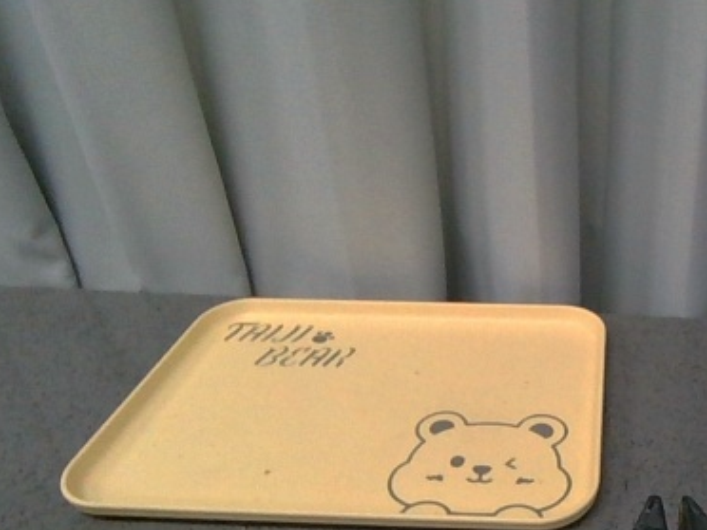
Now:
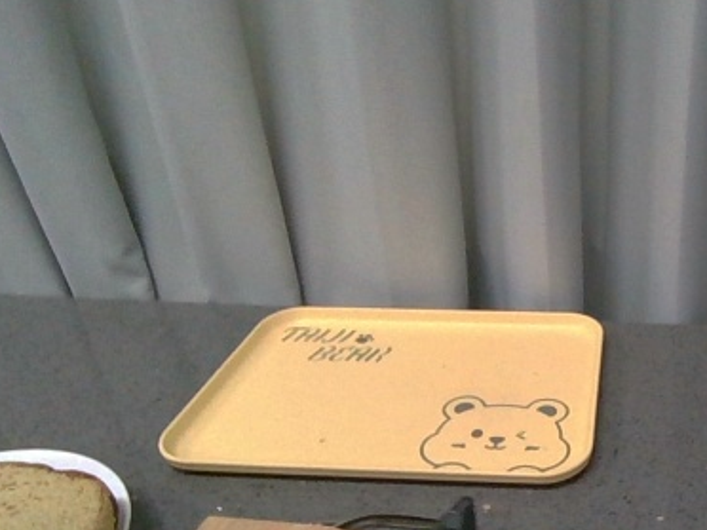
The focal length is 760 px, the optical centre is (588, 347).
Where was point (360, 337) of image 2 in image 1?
[317, 335]
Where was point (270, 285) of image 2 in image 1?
[213, 272]
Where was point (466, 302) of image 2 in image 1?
[444, 292]
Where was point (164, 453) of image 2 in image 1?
[67, 493]
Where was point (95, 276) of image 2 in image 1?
[2, 260]
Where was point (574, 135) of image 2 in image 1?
[571, 95]
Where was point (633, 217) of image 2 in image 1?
[640, 193]
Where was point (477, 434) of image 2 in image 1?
[458, 462]
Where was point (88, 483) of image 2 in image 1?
out of view
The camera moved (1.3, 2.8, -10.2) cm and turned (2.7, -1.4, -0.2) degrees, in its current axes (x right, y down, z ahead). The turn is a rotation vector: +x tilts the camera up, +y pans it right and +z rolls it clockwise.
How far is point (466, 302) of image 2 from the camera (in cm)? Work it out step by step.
Match in image 1: (444, 292)
Lens distortion: small
Corrected for the turn = (444, 292) rotated by (-2.7, 1.4, 0.2) degrees = (464, 328)
Parallax in y = 328 - 302 = 26 px
Pixels from centre = 328 - 347 = -19 px
Depth = (focal length · move down - pixels from centre · move ahead) / parallax = (760 · 2.8 - (-19) · (-10.2)) / 26 = (2128 - 193.8) / 26 = 1934.2 / 26 = 74.4 cm
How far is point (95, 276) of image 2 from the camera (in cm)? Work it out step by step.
Match in image 1: (2, 260)
Lens distortion: too large to triangulate
Depth ≈ 73.7 cm
